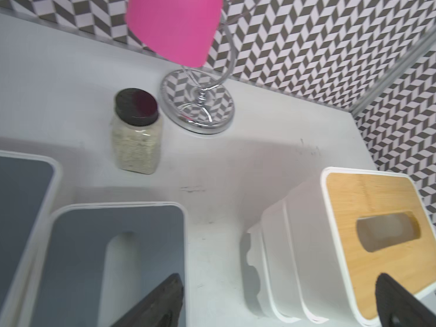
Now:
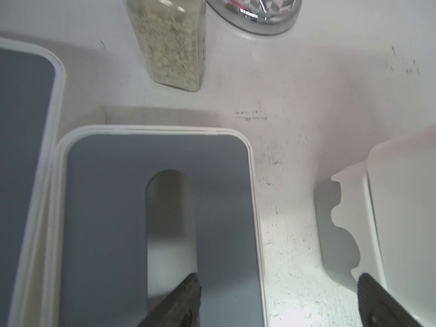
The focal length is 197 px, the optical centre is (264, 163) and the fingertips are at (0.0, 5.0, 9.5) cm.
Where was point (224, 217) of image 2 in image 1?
[162, 262]
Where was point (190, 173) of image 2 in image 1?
[139, 232]
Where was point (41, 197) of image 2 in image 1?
[31, 253]
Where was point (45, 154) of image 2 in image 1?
[39, 224]
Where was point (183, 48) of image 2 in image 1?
[144, 152]
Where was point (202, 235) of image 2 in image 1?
[143, 276]
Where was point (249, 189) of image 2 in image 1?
[182, 242]
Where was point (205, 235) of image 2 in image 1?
[146, 275]
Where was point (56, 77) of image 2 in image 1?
[55, 174]
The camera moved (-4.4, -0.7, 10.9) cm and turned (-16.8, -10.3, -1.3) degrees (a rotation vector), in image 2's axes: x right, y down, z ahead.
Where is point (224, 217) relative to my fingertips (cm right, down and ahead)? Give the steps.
Match in image 1: (162, 262)
Lens distortion: small, but non-square pixels can throw off triangulation
Depth by eye: about 14.8 cm
Right of the camera: about -3.0 cm
Down from the camera: about 3.8 cm
Offset = (right, down, depth) - fingertips = (-3.0, 3.8, 14.8) - (0.0, 5.0, 9.5) = (-3.0, -1.2, 5.3) cm
If I closed now, would that point be between the fingertips? no
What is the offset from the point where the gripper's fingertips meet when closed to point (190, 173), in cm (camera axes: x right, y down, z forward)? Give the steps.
Match in image 1: (139, 232)
Lens distortion: small
Without the rotation = (139, 232) rotated by (16.8, 10.3, 1.3) degrees = (188, 166)
Parallax in y = 166 - 173 = -7 px, too small to triangulate
Depth by eye: about 14.6 cm
Right of the camera = (x - centre x) * depth / focal length = (190 - 264) * 14.6 / 197 = -5.5 cm
Down from the camera = (y - centre y) * depth / focal length = (173 - 163) * 14.6 / 197 = 0.7 cm
Offset = (right, down, depth) - fingertips = (-5.5, 0.7, 14.6) - (0.0, 5.0, 9.5) = (-5.5, -4.3, 5.1) cm
If I closed now, would that point be between the fingertips? no
